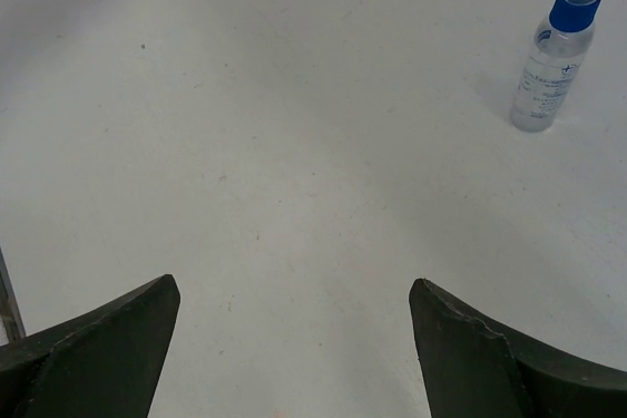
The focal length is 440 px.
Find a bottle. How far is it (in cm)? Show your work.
Location: (564, 33)
Endpoints: (534, 35), (584, 57)
Apparent size = sqrt((584 - 534)^2 + (57 - 35)^2) = 55 px
Actual size: about 3.2 cm
Distance = focal length * actual size / apparent size = 440 * 3.2 / 55 = 25.6 cm
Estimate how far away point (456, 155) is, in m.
0.33
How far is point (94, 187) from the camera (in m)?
0.40
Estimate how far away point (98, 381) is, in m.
0.10
